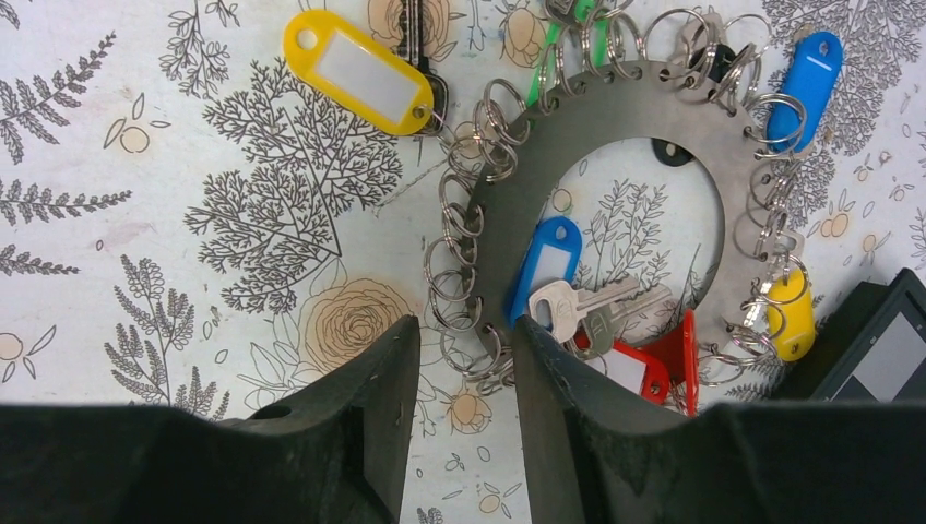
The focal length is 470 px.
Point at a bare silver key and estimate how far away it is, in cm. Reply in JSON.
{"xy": [606, 322], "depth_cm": 19.2}
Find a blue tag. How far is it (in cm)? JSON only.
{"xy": [811, 79], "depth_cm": 18.9}
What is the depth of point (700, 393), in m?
0.221
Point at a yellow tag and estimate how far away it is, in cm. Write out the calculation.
Pixel: (335, 57)
Opposite edges: (287, 27), (428, 117)
Span in pixels = √((428 − 287)² + (117 − 27)²) = 167 px
Physical span ≈ 4.8 cm
Distance from the camera = focal length × physical span / span in pixels = 470 × 4.8 / 167 = 13.5 cm
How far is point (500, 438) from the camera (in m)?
0.196
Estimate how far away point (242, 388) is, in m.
0.162
